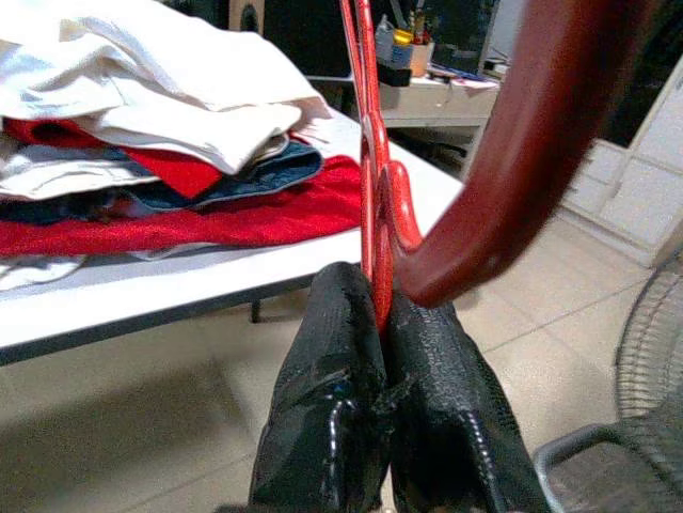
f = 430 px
depth difference (pixel 108,264 farther than pixel 376,289) - 28.0cm.
pixel 108,264 / pixel 292,114 distance - 24.3cm.
pixel 76,216 distance from pixel 151,22 - 18.5cm.
lens-to-pixel 292,114 distance - 47.6cm.
sensor-to-pixel 151,22 distance - 38.8cm.
camera range to pixel 80,281 - 33.9cm.
pixel 215,126 / pixel 80,281 distance - 17.1cm.
pixel 215,126 camera range - 38.9cm.
